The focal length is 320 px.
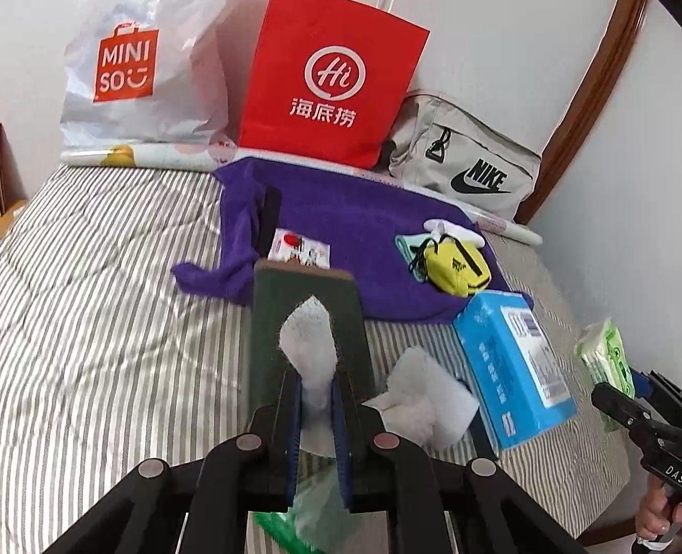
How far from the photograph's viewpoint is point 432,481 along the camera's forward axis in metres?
0.06

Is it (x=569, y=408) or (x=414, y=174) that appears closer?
(x=569, y=408)

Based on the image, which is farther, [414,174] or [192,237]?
[414,174]

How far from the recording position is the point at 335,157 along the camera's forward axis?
1.574ft

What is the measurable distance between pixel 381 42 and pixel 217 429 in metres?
0.48

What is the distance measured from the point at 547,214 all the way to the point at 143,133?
2.915 ft

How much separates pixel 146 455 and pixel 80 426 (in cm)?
5.5

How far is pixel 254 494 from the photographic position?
0.06 meters

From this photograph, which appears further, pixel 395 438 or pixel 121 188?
pixel 121 188

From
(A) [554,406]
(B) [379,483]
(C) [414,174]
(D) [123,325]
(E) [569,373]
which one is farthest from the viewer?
(C) [414,174]

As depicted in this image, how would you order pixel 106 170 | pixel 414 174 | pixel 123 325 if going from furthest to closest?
pixel 414 174, pixel 106 170, pixel 123 325

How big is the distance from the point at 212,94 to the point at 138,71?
114mm

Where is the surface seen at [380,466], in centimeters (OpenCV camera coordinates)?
(1.1, 4.8, 7.0)

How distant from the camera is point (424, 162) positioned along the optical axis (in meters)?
0.49

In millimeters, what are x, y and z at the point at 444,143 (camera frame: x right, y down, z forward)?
(178, -226, 481)

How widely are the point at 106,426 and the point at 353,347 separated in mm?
180

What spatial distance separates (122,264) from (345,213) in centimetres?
27.3

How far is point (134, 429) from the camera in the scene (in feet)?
0.52

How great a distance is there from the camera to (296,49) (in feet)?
1.12

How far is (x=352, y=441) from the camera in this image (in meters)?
0.08

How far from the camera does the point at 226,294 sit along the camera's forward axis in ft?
0.80

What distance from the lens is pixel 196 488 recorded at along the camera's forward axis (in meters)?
0.06

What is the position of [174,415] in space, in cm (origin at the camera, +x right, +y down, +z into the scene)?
(-11.3, 9.4, 18.0)
